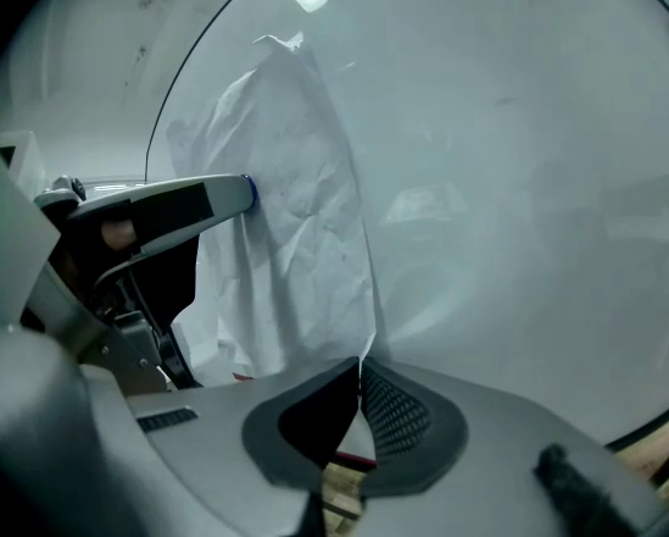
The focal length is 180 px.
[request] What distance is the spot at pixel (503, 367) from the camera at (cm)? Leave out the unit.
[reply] 6.5
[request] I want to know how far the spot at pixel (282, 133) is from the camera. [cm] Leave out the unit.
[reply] 10.8
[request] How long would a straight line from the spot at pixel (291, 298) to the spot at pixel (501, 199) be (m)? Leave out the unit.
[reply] 0.132
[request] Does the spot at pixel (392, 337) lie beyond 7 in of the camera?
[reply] No.
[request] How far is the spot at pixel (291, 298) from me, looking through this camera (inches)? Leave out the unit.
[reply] 5.0
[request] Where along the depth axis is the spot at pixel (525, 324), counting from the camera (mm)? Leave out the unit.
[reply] 57
